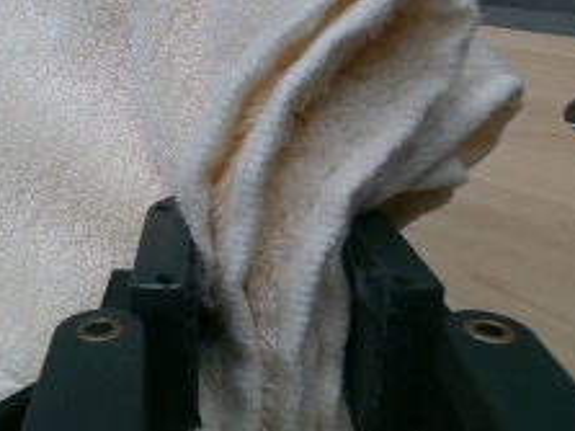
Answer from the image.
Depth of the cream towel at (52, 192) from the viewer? About 9.1 cm.
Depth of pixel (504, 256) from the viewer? About 32.2 cm.
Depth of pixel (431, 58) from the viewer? About 8.1 cm.
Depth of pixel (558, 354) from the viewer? About 28.1 cm.
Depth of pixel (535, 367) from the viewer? About 6.7 cm.
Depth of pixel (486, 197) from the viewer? About 35.2 cm.
